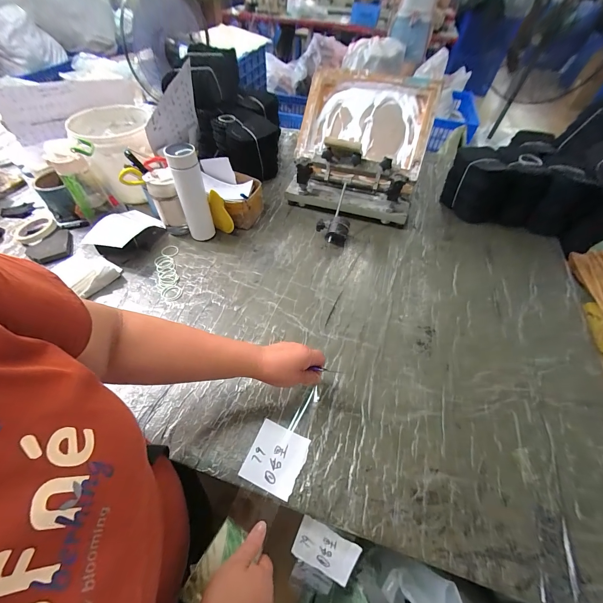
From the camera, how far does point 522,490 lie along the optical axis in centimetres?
41.5

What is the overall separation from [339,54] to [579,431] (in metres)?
2.514

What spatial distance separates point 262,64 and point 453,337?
177.9cm

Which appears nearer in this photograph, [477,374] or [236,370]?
[236,370]

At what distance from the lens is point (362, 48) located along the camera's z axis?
1.837 m

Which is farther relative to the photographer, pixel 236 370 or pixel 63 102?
pixel 63 102

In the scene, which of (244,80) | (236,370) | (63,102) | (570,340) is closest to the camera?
(236,370)

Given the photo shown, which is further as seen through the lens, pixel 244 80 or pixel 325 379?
pixel 244 80

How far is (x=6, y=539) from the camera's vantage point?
0.473 ft

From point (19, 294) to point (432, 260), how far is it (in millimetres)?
776

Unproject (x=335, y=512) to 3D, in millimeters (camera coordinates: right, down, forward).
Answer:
(49, 303, 396)

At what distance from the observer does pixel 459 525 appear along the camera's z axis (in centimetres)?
39.2

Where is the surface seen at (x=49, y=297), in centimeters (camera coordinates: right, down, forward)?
(-23.9, -0.4, 26.2)

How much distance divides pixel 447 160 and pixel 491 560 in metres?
1.134

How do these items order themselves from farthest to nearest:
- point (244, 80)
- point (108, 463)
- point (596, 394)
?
point (244, 80) > point (596, 394) > point (108, 463)

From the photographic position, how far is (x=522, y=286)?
68.6 cm

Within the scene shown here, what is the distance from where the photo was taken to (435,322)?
610 mm

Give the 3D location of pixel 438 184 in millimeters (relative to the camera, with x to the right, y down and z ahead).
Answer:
(463, -396, 934)

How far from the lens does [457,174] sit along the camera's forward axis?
2.665 ft

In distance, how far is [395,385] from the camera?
51.9 cm

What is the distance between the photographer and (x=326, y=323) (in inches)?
23.83

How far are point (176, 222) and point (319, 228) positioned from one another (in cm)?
38.1

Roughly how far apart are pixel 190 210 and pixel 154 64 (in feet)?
2.812
